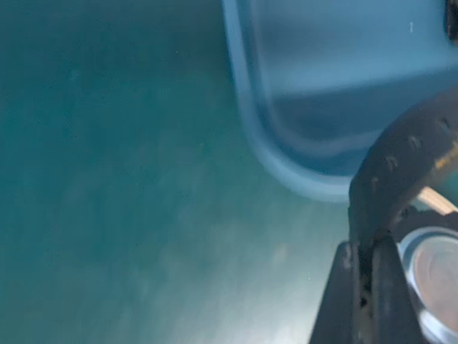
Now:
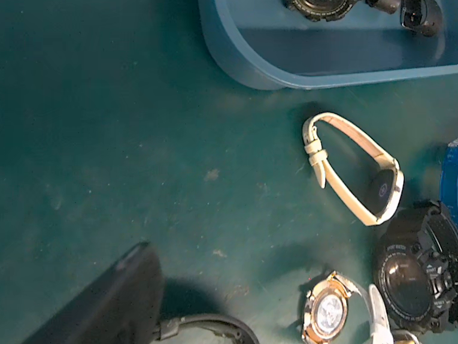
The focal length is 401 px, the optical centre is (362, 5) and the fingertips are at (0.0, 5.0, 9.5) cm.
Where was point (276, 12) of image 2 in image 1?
[327, 76]
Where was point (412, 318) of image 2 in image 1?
out of view
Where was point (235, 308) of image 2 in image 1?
out of view
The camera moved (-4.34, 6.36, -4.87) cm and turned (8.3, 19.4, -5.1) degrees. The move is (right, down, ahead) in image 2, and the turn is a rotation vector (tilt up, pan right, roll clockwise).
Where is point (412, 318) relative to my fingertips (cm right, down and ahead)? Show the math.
In image 1: out of view, so can't triangulate
Depth ≈ 24.4 cm
Right of the camera ≈ 3.0 cm
Down from the camera ≈ 17.8 cm
From the fingertips = (right, down, depth) − fingertips = (3.0, 17.8, 24.4) − (0.0, 5.0, 9.5) = (3.0, 12.8, 14.9) cm
Would the fingertips close on that exact spot? no
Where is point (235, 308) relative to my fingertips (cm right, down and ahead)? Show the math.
In image 1: out of view, so can't triangulate
Depth ≈ 21.7 cm
Right of the camera ≈ -6.9 cm
Down from the camera ≈ 15.3 cm
From the fingertips = (right, down, depth) − fingertips = (-6.9, 15.3, 21.7) − (0.0, 5.0, 9.5) = (-6.9, 10.3, 12.2) cm
Would the fingertips close on that exact spot? no
